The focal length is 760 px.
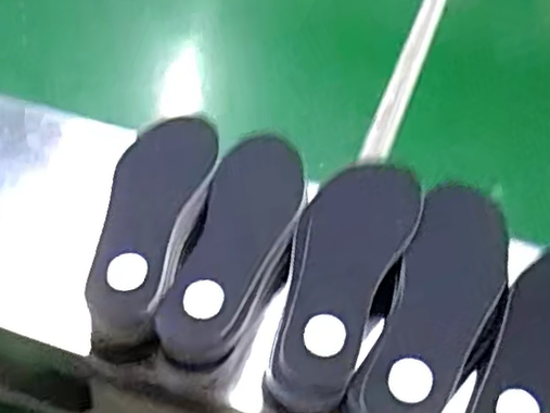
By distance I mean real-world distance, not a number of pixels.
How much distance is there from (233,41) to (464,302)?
964 millimetres

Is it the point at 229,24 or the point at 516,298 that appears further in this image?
the point at 229,24

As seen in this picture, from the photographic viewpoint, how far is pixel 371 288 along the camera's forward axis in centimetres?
54.9

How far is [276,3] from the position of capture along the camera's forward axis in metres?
1.325

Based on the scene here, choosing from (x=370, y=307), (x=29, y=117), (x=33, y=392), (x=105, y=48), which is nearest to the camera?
(x=370, y=307)

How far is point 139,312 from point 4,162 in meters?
0.276

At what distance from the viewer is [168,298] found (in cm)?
54.7

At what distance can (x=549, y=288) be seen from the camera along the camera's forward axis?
59.4cm

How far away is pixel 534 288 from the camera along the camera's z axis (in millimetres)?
595

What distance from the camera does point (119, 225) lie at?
1.950 ft

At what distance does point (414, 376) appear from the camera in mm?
504

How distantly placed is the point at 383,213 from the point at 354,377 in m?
0.141

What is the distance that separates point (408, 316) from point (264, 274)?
11.1cm

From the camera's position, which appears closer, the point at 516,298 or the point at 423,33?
the point at 516,298

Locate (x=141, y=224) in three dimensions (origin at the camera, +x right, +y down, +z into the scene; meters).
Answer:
(-0.103, 0.014, 0.591)

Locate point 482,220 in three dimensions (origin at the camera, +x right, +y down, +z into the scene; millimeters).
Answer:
(162, 11, 593)

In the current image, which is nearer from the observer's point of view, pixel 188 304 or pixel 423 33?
pixel 188 304

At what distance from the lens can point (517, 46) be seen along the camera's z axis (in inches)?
42.73

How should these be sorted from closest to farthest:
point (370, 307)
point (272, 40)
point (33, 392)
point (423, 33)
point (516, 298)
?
point (370, 307) → point (516, 298) → point (423, 33) → point (33, 392) → point (272, 40)

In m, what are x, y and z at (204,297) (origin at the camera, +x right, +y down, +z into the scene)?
(-0.051, 0.066, 0.553)

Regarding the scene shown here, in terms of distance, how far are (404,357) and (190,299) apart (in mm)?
157

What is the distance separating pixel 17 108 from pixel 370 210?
0.385m

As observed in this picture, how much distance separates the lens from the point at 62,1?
1.529m
